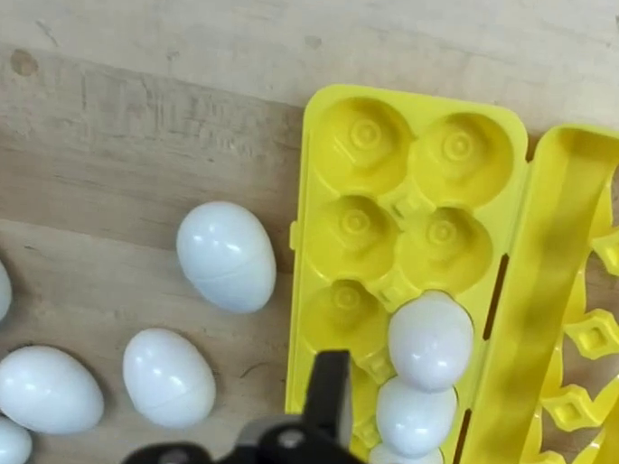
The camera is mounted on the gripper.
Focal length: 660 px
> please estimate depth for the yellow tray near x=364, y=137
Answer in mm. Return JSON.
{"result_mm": 321}
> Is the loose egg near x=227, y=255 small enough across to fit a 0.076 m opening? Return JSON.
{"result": true}
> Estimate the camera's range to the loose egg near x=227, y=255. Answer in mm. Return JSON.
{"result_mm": 321}
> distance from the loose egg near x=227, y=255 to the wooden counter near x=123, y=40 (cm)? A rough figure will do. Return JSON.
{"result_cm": 11}
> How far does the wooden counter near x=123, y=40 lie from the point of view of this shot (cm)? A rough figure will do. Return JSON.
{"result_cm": 31}
